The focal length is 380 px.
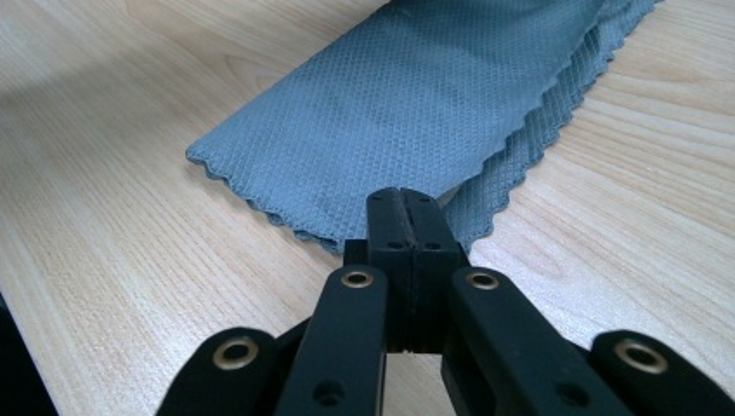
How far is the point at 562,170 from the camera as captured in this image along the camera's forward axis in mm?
147

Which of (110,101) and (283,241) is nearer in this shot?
(283,241)

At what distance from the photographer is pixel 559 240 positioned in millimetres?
130

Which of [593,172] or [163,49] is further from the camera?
[163,49]

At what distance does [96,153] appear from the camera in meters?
0.177

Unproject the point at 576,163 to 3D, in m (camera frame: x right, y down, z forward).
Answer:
(0.083, -0.017, 0.149)

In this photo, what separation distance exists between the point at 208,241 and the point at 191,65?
0.123m

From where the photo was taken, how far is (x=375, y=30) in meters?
0.198

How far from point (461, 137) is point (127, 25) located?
0.234m

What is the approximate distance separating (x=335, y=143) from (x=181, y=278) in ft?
0.264

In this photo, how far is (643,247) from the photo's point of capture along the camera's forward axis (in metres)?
0.126

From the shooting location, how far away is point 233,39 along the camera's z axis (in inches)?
8.82

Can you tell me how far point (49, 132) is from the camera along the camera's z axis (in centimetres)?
18.9

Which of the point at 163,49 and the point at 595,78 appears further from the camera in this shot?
the point at 163,49

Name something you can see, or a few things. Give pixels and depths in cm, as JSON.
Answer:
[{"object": "cloth", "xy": [416, 94], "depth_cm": 17.6}]

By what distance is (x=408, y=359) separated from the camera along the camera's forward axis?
112 millimetres

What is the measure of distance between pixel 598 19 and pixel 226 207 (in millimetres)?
208

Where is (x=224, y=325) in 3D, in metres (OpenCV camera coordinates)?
(-0.047, 0.039, 0.124)
